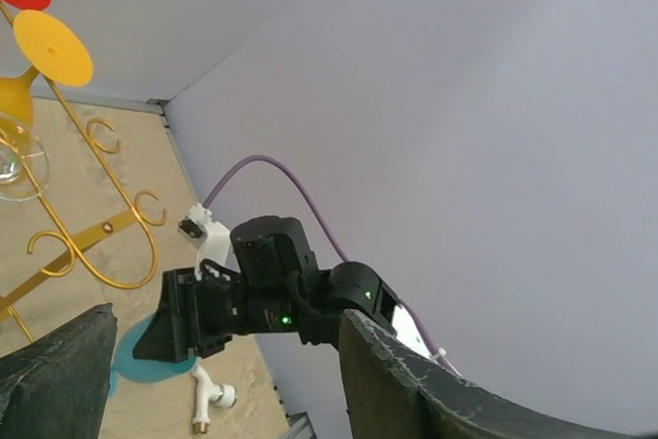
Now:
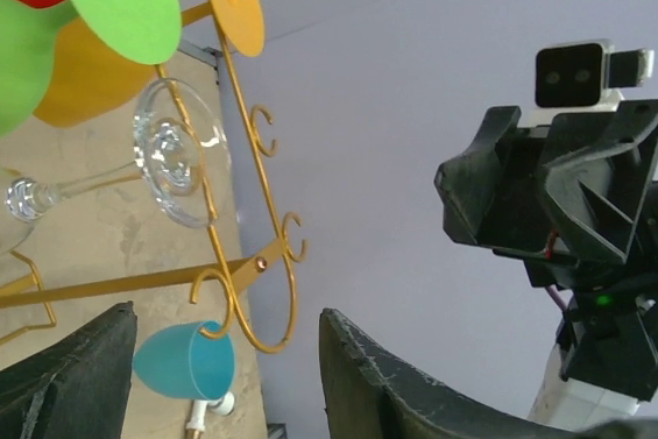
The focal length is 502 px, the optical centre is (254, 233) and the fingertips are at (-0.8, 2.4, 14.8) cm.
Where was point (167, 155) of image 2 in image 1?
out of view
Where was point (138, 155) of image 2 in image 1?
out of view
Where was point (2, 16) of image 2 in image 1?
out of view
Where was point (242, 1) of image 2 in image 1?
[66, 51]
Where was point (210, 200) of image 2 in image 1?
[34, 182]
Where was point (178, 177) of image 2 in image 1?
[2, 175]
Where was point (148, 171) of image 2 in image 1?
out of view
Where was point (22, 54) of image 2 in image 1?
out of view
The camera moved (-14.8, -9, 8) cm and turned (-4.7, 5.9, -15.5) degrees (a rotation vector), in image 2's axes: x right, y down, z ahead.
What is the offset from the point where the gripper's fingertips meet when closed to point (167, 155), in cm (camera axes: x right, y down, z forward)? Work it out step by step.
Match in image 1: out of view, so can't triangulate
Estimated depth ≈ 22.0 cm
Right of the camera = (x - centre x) × depth / focal length = (167 - 254) × 22.0 / 502 = -3.8 cm
Down from the camera = (y - centre y) × depth / focal length = (155 - 233) × 22.0 / 502 = -3.4 cm
From the fingertips = (right, down, depth) - fingertips = (-3.8, -3.4, 22.0) - (-0.8, 2.4, 14.8) = (-3.0, -5.8, 7.2) cm
Between the fingers? no
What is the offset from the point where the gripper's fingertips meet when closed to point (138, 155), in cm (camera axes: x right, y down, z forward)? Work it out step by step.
Match in image 1: out of view, so can't triangulate
Estimated depth ≈ 20.3 cm
Right of the camera = (x - centre x) × depth / focal length = (138 - 254) × 20.3 / 502 = -4.7 cm
Down from the camera = (y - centre y) × depth / focal length = (155 - 233) × 20.3 / 502 = -3.2 cm
From the fingertips = (right, down, depth) - fingertips = (-4.7, -3.2, 20.3) - (-0.8, 2.4, 14.8) = (-3.9, -5.6, 5.5) cm
Between the fingers? no
